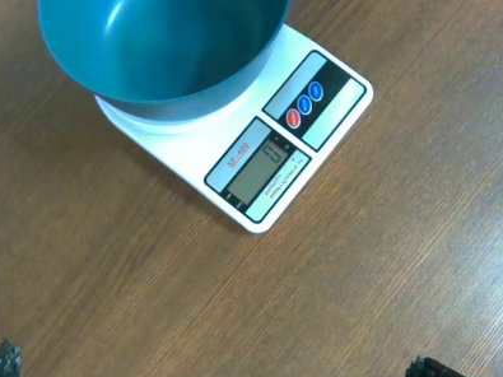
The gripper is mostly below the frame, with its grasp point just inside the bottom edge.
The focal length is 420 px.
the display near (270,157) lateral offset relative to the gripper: Right: 4.1 cm
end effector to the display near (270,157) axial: 24.3 cm
